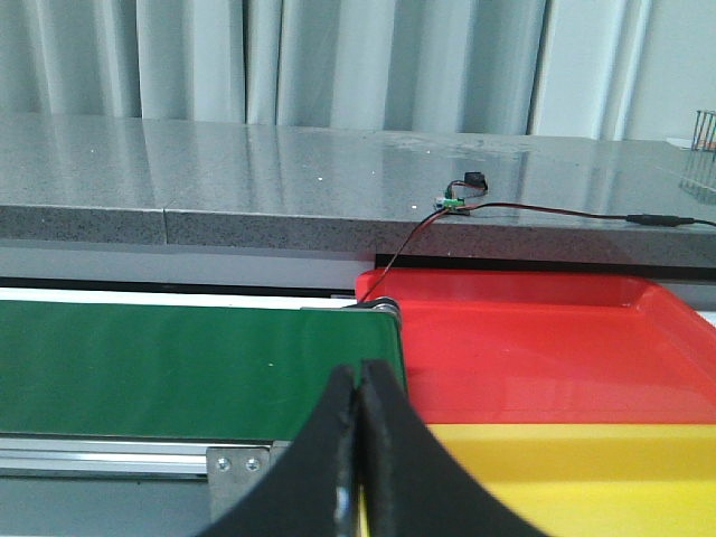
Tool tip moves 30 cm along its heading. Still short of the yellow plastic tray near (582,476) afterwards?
No
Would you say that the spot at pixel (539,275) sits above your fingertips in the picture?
Yes
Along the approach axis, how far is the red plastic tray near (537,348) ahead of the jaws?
35.9 cm
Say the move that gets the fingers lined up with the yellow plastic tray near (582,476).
Right 14.2 cm; down 18.8 cm
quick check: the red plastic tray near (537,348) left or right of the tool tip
Right
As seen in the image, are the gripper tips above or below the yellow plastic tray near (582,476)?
Above
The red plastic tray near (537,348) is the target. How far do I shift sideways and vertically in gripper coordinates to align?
Right 16.6 cm; down 19.3 cm
